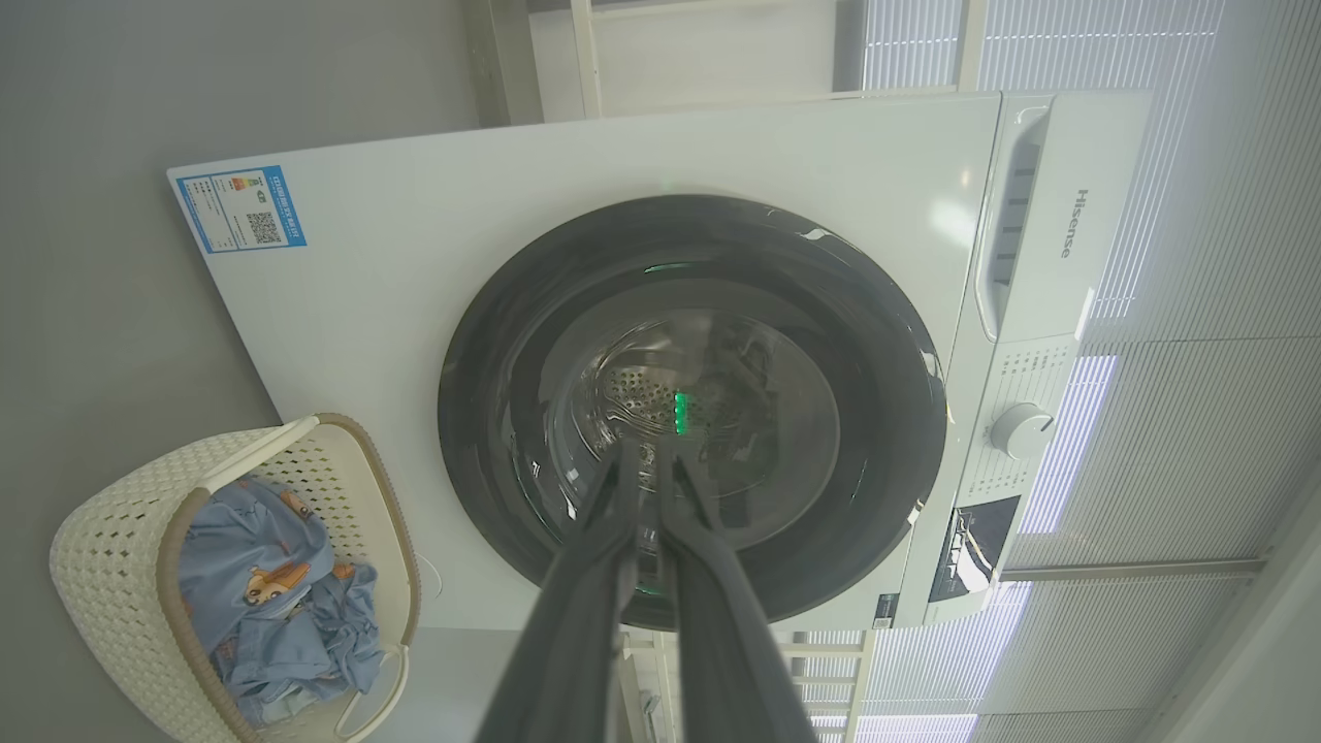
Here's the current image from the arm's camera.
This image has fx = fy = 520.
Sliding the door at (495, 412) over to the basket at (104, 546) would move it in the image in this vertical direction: down.
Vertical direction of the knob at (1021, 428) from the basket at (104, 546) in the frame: up
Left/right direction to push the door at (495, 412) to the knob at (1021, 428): right.
